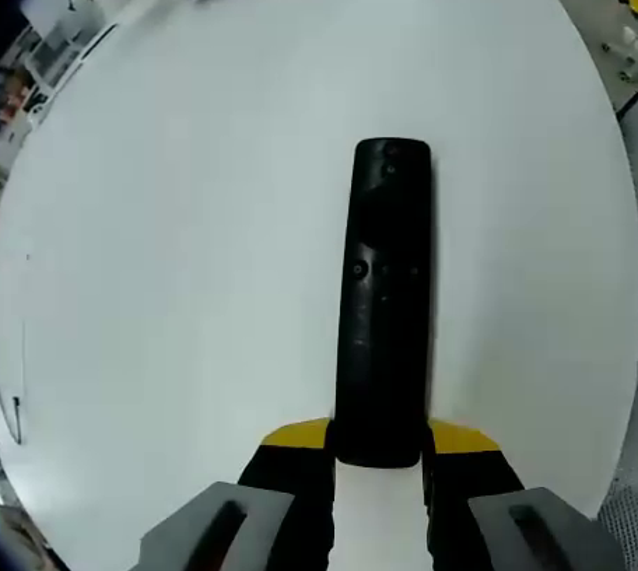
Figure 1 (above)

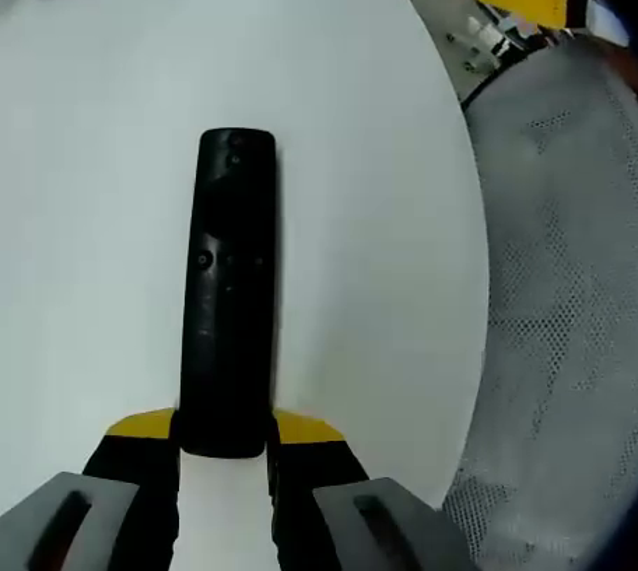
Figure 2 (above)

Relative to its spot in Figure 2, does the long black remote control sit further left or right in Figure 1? right
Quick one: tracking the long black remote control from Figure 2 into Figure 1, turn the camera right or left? right
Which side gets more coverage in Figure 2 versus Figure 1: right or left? right
